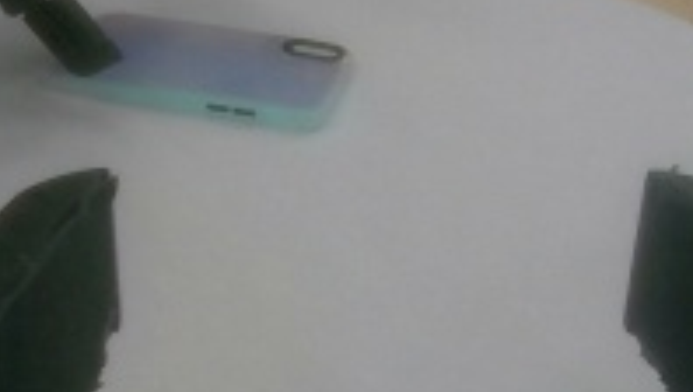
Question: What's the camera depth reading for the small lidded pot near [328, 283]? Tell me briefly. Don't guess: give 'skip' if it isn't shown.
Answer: skip

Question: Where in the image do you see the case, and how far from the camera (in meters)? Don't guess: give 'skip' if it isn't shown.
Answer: [222, 68], 0.388 meters

